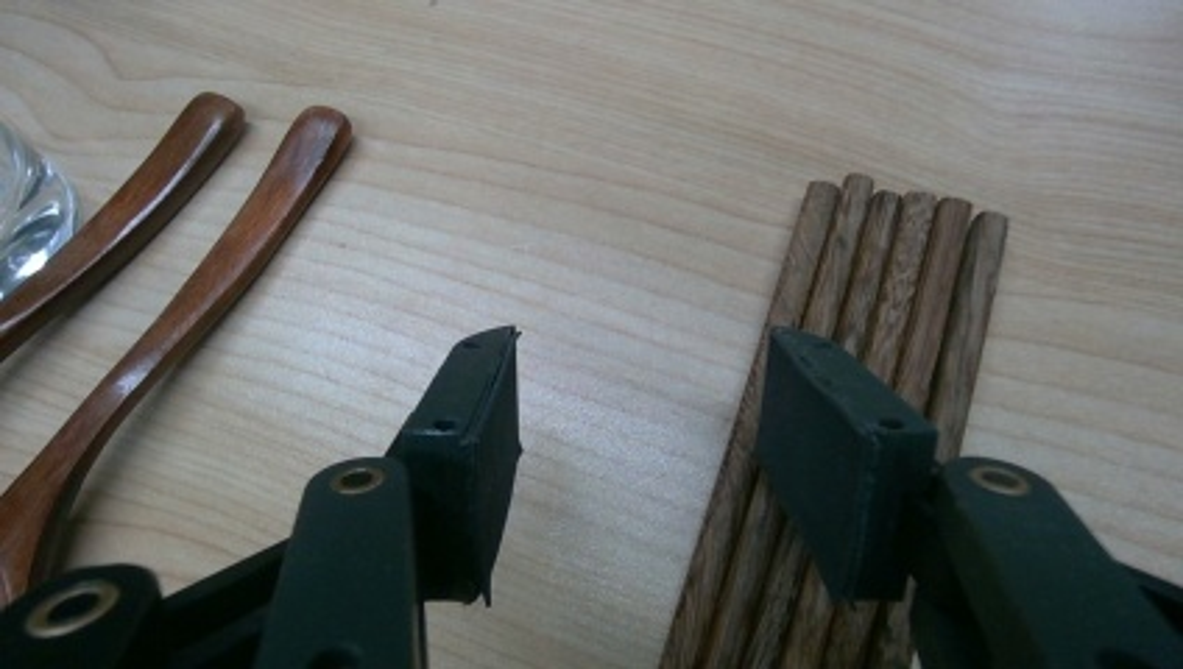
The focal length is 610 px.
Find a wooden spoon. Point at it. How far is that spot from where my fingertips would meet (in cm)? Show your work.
Where the fingertips would meet: pixel (637, 369), depth ≈ 11.2 cm
Wooden spoon: pixel (182, 160), depth ≈ 15.5 cm
Forward = object depth − fingertip depth = 15.5 − 11.2 = 4.3 cm
Right of the fingertips ≈ -11.4 cm
Down from the fingertips ≈ -5.2 cm
Total distance = √(forward² + right² + down²) = √(4.3² + (-11.4)² + (-5.2)²) = 13.2 cm
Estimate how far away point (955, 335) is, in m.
0.12
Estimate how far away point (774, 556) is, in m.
0.11
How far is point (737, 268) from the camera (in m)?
0.14
